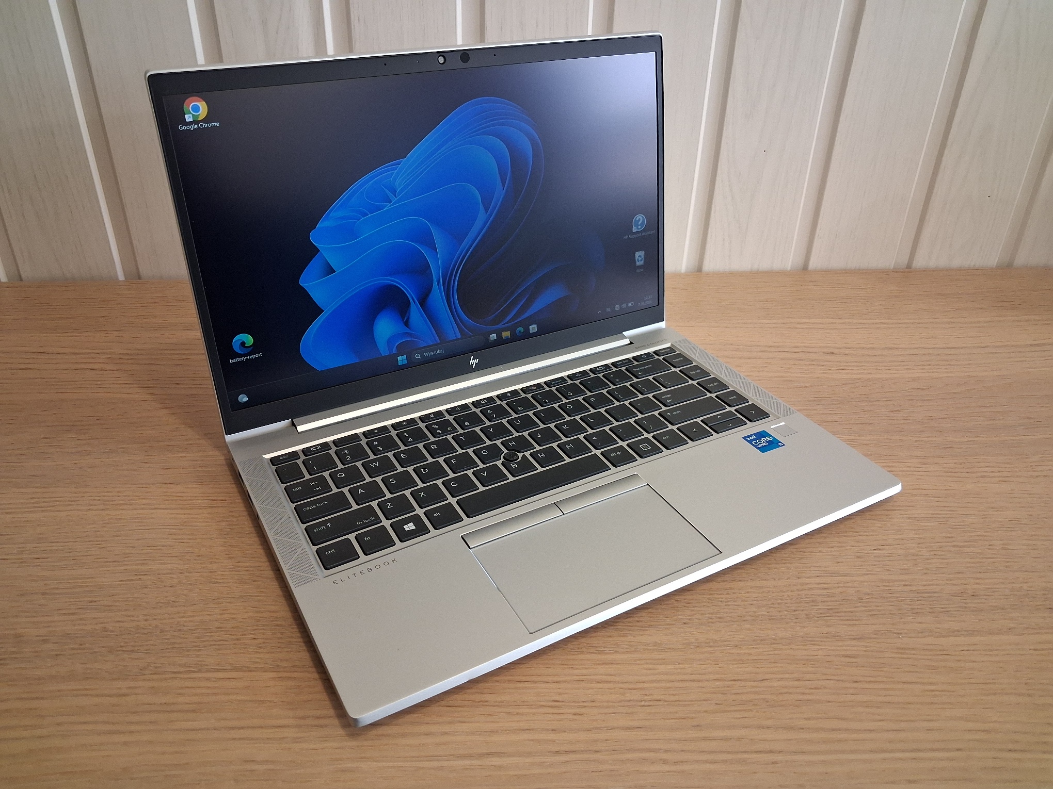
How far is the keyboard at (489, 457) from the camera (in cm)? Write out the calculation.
Edge pixels: (296, 513), (710, 372)
True size: about 26.3 cm
Size in pixels = sqrt((710 - 296)^2 + (513 - 372)^2) = 437 px
Focal length: about 820 px
Distance from the camera = focal length * true size / size in pixels = 820 * 26.3 / 437 = 49.4 cm
